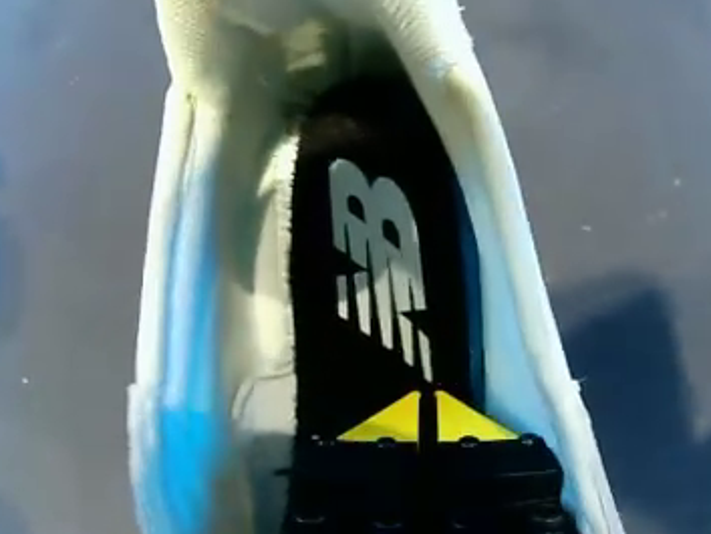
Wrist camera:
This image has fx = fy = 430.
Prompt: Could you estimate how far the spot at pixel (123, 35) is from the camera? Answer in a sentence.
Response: The distance between the lens and the spot at pixel (123, 35) is 0.178 m.

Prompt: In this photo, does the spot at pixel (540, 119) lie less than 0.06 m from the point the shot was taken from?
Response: nope

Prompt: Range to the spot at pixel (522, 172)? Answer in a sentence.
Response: From where the picture was taken, the spot at pixel (522, 172) is about 0.153 m away.

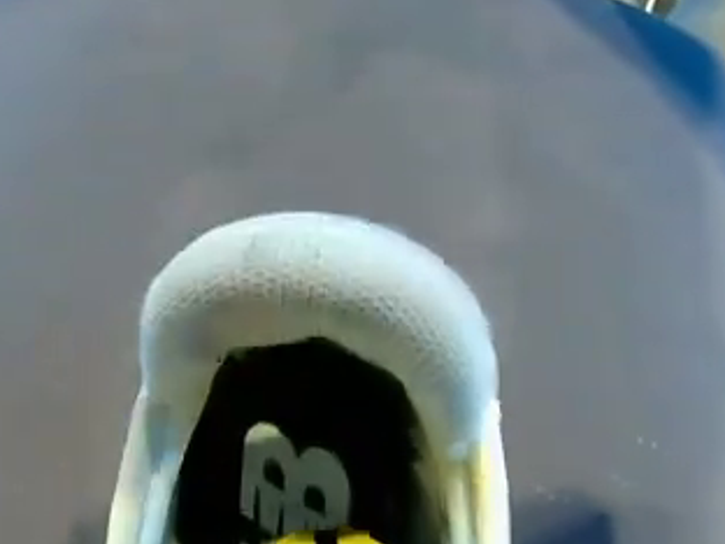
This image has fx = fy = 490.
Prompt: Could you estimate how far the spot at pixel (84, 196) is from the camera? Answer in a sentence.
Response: The distance between the lens and the spot at pixel (84, 196) is 0.177 m.

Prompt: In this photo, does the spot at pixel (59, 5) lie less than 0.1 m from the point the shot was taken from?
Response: nope

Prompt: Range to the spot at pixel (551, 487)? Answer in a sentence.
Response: From where the picture was taken, the spot at pixel (551, 487) is about 0.160 m away.

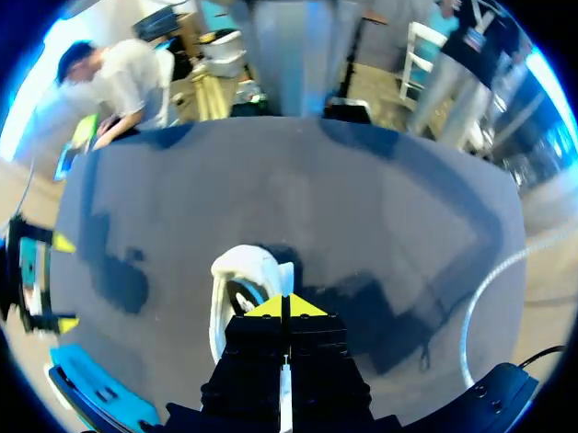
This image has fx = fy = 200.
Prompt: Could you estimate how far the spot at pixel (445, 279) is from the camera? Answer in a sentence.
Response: The distance between the lens and the spot at pixel (445, 279) is 0.245 m.

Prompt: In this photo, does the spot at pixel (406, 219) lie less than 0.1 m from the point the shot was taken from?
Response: nope

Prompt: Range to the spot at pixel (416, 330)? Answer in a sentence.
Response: From where the picture was taken, the spot at pixel (416, 330) is about 0.226 m away.

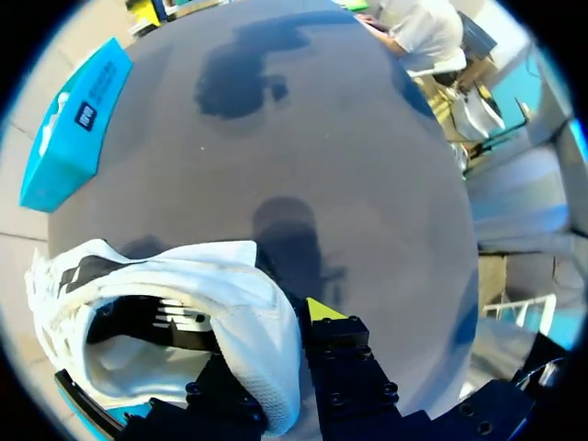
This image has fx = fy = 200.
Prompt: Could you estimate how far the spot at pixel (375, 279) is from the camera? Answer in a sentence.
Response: The distance between the lens and the spot at pixel (375, 279) is 0.211 m.

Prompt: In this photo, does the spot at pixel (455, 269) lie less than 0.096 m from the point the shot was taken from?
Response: nope

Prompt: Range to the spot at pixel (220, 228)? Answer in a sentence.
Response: From where the picture was taken, the spot at pixel (220, 228) is about 0.210 m away.

